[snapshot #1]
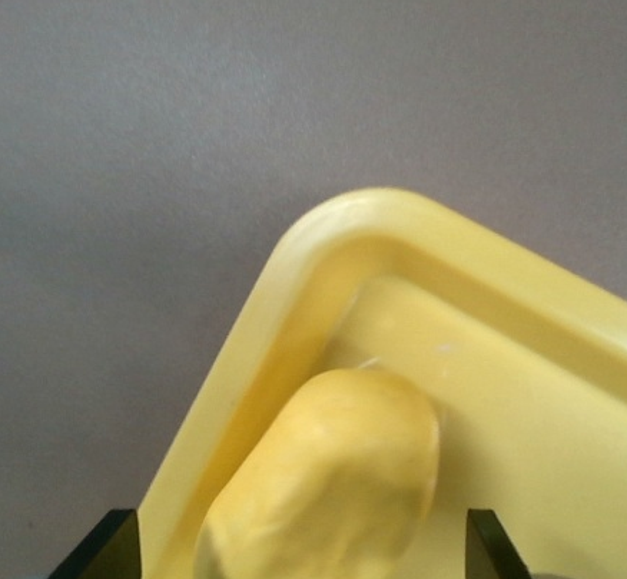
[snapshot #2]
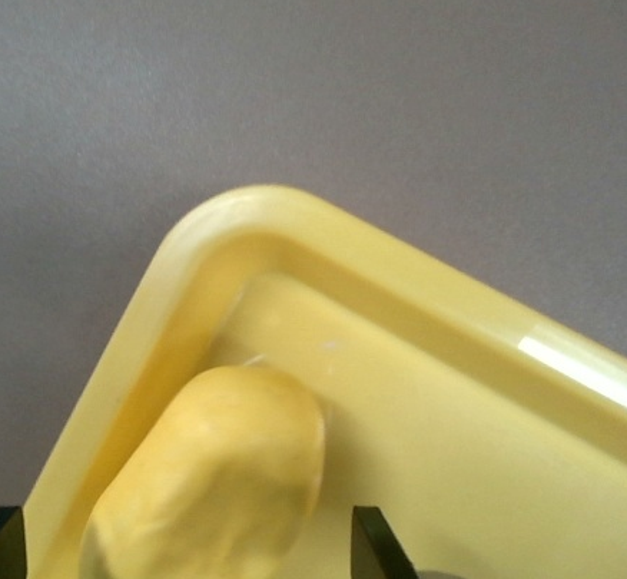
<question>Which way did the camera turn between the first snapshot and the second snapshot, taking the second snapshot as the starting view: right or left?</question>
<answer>left</answer>
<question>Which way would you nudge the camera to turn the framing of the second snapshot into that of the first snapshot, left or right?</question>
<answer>left</answer>
